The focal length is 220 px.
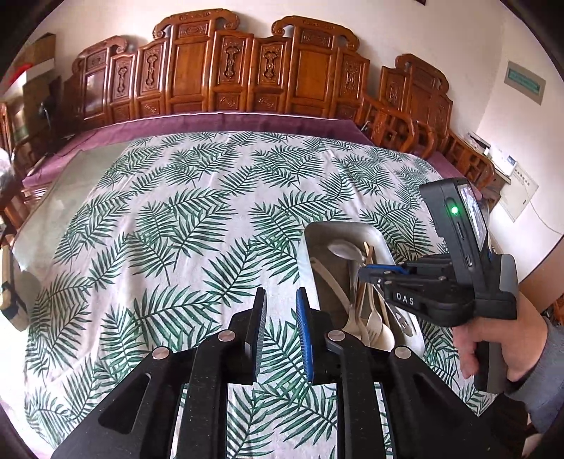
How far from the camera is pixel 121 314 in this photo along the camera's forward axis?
0.702 ft

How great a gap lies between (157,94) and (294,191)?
1.175 meters

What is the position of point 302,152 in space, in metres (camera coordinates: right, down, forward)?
(0.055, -0.233, 0.542)

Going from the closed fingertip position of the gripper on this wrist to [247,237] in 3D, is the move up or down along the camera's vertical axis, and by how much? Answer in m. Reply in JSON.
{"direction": "up", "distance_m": 0.039}

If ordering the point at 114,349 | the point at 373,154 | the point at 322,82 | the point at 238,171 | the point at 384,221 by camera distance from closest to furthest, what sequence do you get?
the point at 114,349 < the point at 384,221 < the point at 238,171 < the point at 373,154 < the point at 322,82

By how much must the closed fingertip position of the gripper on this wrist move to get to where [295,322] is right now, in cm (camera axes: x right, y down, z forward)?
(1.6, 6.6, 12.2)

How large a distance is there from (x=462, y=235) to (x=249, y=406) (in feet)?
0.815

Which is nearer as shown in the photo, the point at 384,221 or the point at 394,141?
the point at 384,221

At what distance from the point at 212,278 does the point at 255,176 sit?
24.7 centimetres

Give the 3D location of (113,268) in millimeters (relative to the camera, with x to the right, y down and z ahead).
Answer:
(-254, 42, 254)

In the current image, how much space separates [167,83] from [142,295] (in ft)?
4.141

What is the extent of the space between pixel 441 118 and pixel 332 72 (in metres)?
0.941

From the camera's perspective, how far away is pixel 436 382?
0.149 feet

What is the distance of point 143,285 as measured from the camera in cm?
24.9

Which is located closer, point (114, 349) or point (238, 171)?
point (114, 349)

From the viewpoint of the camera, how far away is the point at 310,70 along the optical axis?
37.66 inches

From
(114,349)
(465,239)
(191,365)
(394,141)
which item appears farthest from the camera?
(394,141)

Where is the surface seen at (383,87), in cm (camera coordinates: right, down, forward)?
(65.3, -98.2, 102.9)

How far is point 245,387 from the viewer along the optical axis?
19.3cm

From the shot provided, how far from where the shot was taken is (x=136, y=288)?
24.3 cm

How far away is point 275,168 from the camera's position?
46.8 cm

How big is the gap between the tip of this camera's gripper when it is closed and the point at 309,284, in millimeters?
116

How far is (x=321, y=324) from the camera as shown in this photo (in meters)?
0.088

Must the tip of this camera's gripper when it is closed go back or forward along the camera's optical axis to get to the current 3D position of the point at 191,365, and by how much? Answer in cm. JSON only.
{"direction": "back", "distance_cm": 6.4}

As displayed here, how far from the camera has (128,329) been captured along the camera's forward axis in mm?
204

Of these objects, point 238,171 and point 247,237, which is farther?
point 238,171

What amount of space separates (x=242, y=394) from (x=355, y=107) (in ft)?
4.722
